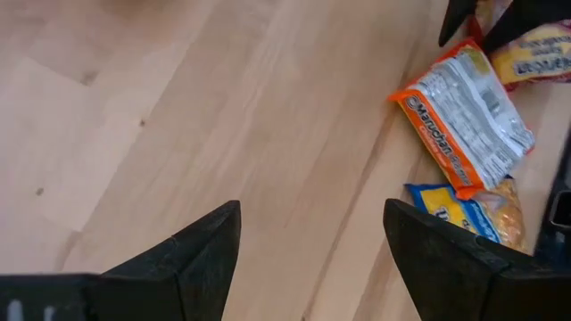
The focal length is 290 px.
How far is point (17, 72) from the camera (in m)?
0.20
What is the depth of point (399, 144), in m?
0.29
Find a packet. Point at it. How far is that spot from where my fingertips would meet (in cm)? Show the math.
Where the fingertips would meet: at (314, 213), depth ≈ 11.0 cm
Packet: at (457, 106), depth ≈ 26.7 cm
Ahead = object depth - fingertip depth = 26.7 - 11.0 = 15.7 cm
Right of the fingertips ≈ 14.7 cm
Down from the fingertips ≈ -7.2 cm
Distance = sqrt(ahead^2 + right^2 + down^2) = sqrt(15.7^2 + 14.7^2 + (-7.2)^2) = 22.7 cm
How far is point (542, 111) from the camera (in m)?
0.34
